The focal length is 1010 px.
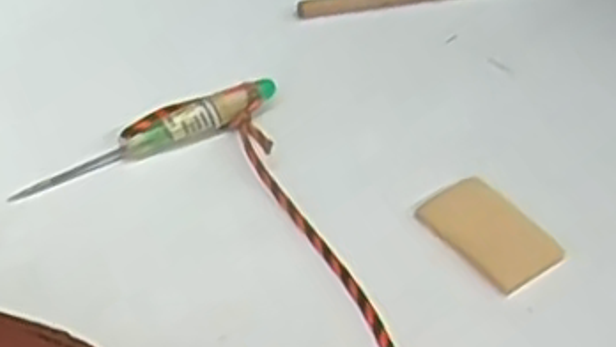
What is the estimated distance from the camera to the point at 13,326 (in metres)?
0.271

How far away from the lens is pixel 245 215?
0.389m

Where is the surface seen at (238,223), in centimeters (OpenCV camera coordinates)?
(-2.7, 1.9, 38.5)

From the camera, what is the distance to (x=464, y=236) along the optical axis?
39.1 centimetres

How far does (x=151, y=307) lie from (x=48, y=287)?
0.037 metres

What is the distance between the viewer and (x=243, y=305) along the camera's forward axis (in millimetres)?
359

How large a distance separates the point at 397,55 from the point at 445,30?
2.8 cm

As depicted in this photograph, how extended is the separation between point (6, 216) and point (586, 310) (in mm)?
211

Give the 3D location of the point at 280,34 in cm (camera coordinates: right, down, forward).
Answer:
(-1.3, -6.4, 47.0)

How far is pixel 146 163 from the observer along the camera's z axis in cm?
39.5

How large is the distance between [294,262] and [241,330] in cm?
3.7

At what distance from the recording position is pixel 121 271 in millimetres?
362

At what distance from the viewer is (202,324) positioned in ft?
1.153

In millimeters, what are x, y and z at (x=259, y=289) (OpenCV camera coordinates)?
(-18, 42, 365)

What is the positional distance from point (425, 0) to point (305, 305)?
0.188 m

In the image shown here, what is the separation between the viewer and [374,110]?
452 mm

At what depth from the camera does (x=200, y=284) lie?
0.363 meters
